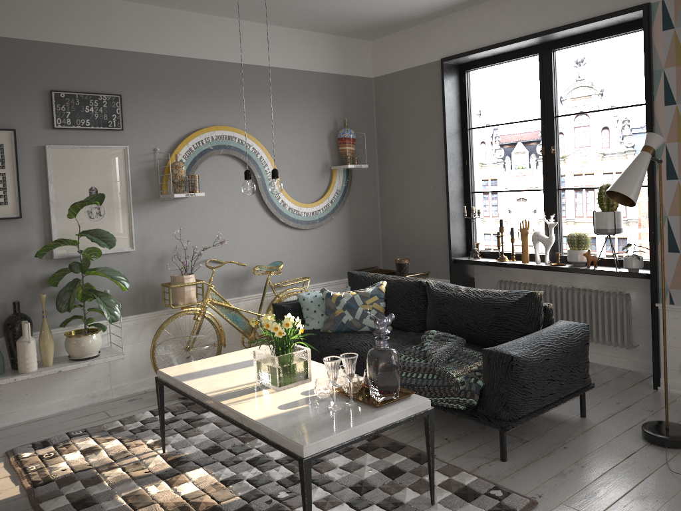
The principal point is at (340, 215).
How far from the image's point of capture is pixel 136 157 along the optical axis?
4550mm

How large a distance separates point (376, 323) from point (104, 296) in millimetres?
2334

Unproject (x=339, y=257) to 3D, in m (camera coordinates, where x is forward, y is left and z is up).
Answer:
(5.82, 0.01, -0.42)

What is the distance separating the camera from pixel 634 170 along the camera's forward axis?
3132 millimetres

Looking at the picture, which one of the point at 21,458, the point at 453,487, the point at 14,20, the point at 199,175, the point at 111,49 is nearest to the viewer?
the point at 453,487

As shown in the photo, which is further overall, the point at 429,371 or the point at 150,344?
the point at 150,344

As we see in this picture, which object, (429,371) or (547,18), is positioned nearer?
(429,371)

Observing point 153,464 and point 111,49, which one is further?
point 111,49

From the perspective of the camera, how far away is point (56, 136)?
4.19m

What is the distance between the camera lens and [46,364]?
3931 millimetres

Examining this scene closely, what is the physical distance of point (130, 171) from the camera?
452 centimetres

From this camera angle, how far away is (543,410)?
3.26 metres

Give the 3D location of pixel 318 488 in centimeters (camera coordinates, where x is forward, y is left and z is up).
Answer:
(290, 11, -134)

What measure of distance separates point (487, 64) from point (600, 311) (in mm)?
2300

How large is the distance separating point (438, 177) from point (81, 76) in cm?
313

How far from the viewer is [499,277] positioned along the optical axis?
5381 millimetres

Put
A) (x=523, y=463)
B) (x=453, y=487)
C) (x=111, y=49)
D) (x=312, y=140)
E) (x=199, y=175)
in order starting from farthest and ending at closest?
(x=312, y=140) → (x=199, y=175) → (x=111, y=49) → (x=523, y=463) → (x=453, y=487)

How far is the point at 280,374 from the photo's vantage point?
2868 millimetres

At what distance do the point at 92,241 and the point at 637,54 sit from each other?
36518 mm

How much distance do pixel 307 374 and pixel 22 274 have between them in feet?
7.64

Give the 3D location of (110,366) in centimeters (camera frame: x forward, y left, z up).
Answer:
(442, 173, -113)

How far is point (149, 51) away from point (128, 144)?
2.50 feet

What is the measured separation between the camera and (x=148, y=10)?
4608 mm
